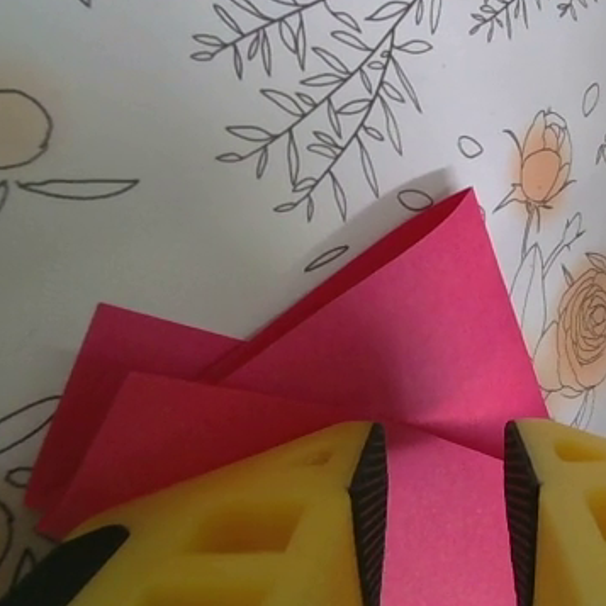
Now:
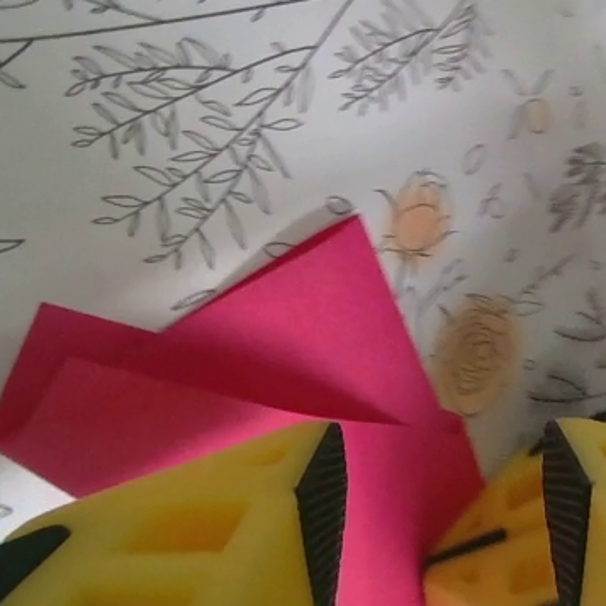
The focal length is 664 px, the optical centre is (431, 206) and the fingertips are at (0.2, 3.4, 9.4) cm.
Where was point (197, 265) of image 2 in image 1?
[330, 216]
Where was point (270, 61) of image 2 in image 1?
out of view
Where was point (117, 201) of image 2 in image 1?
[243, 132]
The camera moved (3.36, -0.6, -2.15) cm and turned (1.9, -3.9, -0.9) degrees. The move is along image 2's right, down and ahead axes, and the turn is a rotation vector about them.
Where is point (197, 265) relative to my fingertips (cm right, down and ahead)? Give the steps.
In image 1: (330, 216)
Lens distortion: small
Without the rotation = (330, 216) rotated by (-1.9, 3.9, 0.9) degrees = (375, 237)
Shift in x = 375 - 197 = 178 px
Pixels from centre = 375 - 431 = -56 px
Depth = (focal length · move right - pixels from centre · move ahead) / shift = (664 · 3.36 - (-56) · (-2.15)) / 178 = (2231.04 - 120.4) / 178 = 2110.64 / 178 = 11.9 cm
Right of the camera = (x - centre x) · depth / focal length = (197 - 431) · 11.9 / 664 = -4.2 cm
Down from the camera = (y - centre y) · depth / focal length = (265 - 206) · 11.9 / 664 = 1.1 cm
From the fingertips = (right, down, depth) - fingertips = (-4.2, 1.1, 11.9) - (0.2, 3.4, 9.4) = (-4.4, -2.3, 2.5) cm
Would closing now pinch that exact spot? no
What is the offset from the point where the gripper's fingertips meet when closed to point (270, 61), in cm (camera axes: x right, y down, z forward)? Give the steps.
In image 1: out of view, so can't triangulate
Depth ≈ 12.6 cm
Right of the camera = (x - centre x) · depth / focal length = (270 - 431) · 12.6 / 664 = -3.1 cm
Down from the camera = (y - centre y) · depth / focal length = (61 - 206) · 12.6 / 664 = -2.8 cm
From the fingertips = (right, down, depth) - fingertips = (-3.1, -2.8, 12.6) - (0.2, 3.4, 9.4) = (-3.3, -6.2, 3.2) cm
Would closing now pinch that exact spot? no
